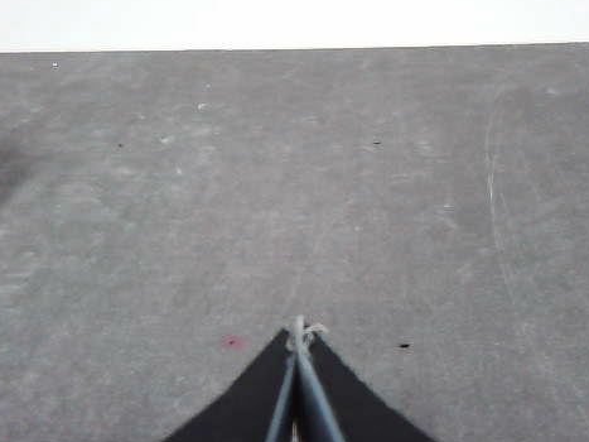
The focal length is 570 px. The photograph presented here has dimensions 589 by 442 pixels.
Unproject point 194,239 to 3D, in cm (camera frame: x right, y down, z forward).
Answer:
(-6.5, 1.2, 37.3)

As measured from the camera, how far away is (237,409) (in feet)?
0.291

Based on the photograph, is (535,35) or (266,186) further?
(535,35)

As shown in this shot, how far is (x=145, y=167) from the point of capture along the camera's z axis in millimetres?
461

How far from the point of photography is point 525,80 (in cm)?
60.5

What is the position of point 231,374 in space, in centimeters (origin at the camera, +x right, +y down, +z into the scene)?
(-3.1, 7.4, 27.5)

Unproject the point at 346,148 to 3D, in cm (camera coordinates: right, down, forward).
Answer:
(4.4, -6.1, 48.0)

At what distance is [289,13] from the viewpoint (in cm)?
70.2

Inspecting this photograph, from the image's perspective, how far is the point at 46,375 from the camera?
0.278 meters

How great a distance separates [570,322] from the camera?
297 millimetres

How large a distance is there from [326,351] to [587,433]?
18.7 cm

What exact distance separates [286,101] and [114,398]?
14.88 inches

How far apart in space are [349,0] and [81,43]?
1.119 feet

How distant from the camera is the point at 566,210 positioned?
0.388 meters

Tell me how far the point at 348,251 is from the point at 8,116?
1.272 ft

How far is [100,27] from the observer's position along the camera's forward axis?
0.719 m

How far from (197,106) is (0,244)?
251 mm

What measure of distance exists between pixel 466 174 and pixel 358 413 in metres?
0.373

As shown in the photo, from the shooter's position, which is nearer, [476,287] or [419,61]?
[476,287]

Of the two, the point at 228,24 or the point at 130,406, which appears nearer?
the point at 130,406

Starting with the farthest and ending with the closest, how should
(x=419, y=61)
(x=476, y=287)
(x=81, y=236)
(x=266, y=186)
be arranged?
(x=419, y=61), (x=266, y=186), (x=81, y=236), (x=476, y=287)

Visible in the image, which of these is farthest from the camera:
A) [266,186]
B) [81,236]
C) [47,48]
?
[47,48]

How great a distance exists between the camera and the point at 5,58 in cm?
71.5
